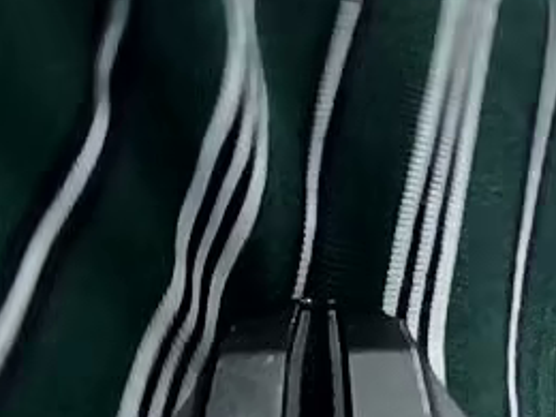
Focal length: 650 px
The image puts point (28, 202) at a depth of 7.5 cm.
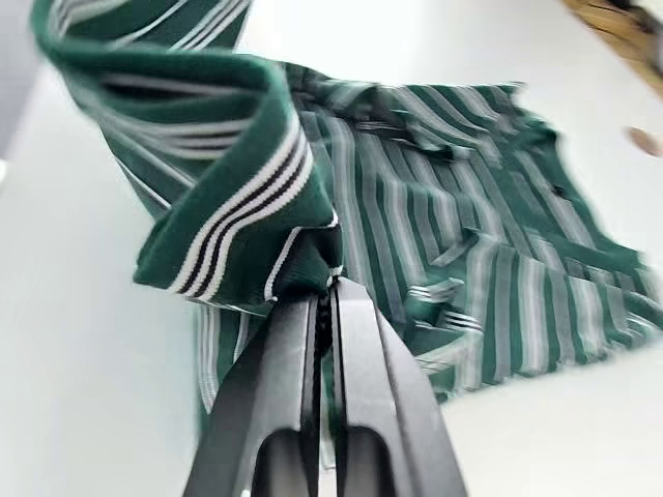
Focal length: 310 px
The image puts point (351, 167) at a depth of 23.1 cm.
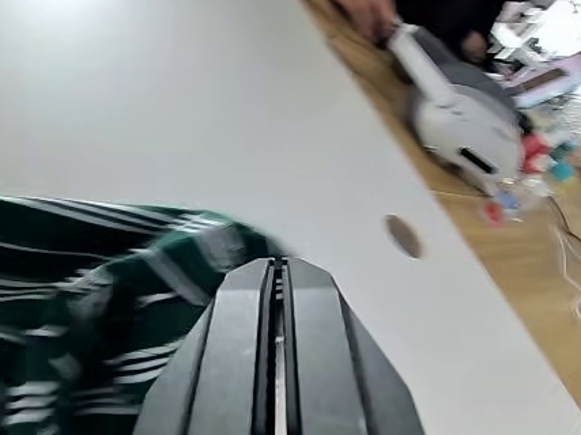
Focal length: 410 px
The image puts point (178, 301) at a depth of 14.6 cm.
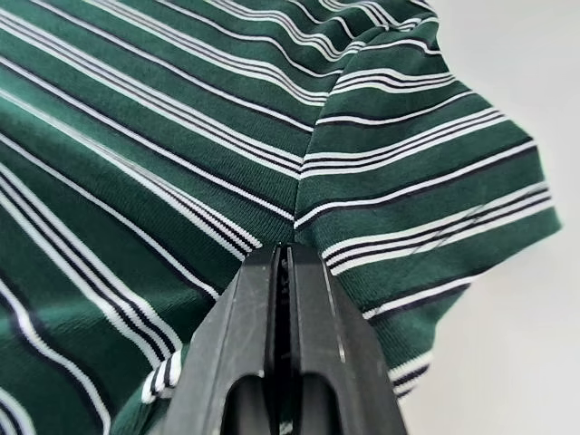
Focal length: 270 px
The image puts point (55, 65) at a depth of 11.6 cm.
